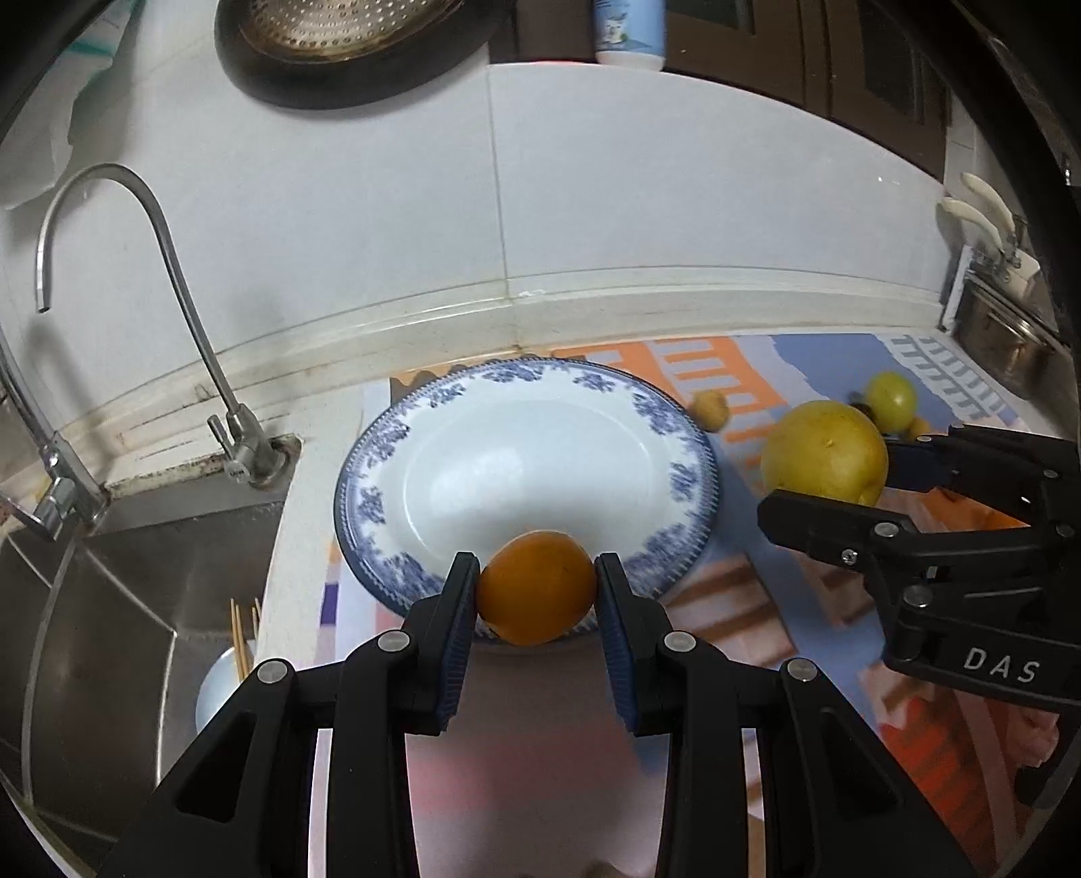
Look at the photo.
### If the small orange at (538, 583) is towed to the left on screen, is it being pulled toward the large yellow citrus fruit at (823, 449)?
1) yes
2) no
2

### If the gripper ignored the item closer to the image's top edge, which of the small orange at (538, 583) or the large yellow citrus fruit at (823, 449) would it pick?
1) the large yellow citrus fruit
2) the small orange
2

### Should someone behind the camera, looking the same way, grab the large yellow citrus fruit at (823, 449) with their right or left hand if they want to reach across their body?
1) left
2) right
1

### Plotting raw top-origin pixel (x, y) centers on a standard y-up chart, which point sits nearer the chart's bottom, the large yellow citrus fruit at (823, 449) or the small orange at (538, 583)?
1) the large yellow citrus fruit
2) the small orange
1

